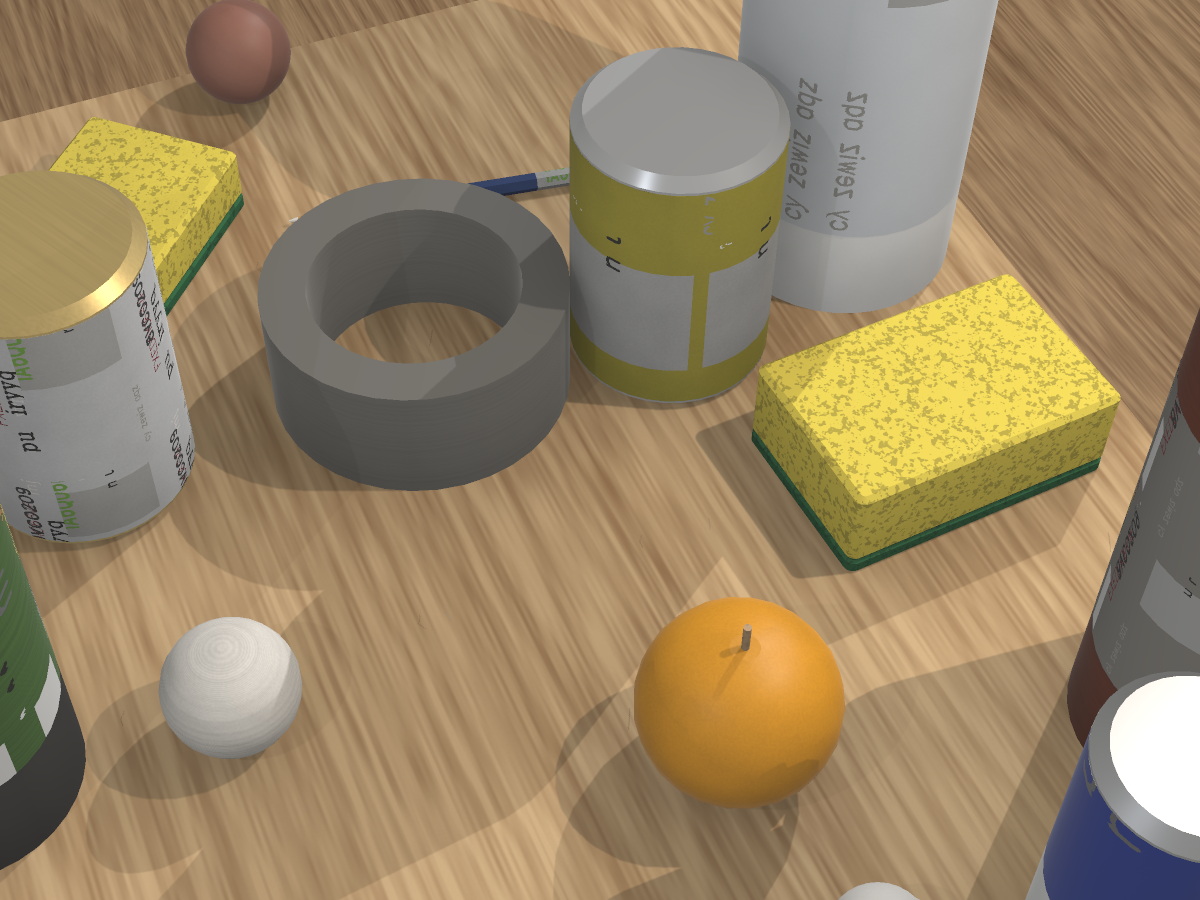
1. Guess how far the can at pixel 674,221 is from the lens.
I'd say 63.9 centimetres.
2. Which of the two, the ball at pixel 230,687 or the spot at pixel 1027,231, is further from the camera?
the spot at pixel 1027,231
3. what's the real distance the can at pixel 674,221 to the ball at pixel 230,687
It comes to 20.6 centimetres.
